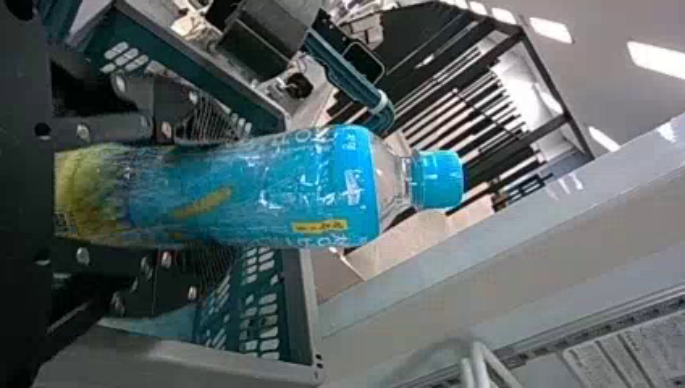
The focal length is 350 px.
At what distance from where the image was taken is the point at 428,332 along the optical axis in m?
0.254

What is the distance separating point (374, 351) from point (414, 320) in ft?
0.154

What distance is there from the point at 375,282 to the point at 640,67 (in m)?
3.868

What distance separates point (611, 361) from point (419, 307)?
147 millimetres

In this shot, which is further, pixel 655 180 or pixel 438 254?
pixel 438 254

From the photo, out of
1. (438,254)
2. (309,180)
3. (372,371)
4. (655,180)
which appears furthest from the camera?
(372,371)

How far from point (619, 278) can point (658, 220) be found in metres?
0.043

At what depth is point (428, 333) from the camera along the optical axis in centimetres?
25.5

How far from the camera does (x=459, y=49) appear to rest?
3.956 ft

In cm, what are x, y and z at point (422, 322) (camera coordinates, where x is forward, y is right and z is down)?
(25.1, 5.3, 9.3)

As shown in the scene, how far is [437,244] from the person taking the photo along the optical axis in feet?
0.864

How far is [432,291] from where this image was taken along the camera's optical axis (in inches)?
9.38

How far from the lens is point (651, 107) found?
3.015 meters

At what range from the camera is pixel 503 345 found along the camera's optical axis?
0.252 meters

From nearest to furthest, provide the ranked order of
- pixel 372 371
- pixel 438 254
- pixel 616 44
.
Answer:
pixel 438 254, pixel 372 371, pixel 616 44

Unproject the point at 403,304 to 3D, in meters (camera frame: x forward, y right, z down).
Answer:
(0.247, 0.039, 0.079)

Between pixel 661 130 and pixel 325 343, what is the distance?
262 millimetres

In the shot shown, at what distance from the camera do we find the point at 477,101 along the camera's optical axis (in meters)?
3.732

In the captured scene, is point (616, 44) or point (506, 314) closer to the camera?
point (506, 314)

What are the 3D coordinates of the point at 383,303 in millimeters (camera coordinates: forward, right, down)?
(256, 26, 81)

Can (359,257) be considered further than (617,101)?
No

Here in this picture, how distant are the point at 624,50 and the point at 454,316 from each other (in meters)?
3.890

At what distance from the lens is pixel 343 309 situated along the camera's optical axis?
276 mm
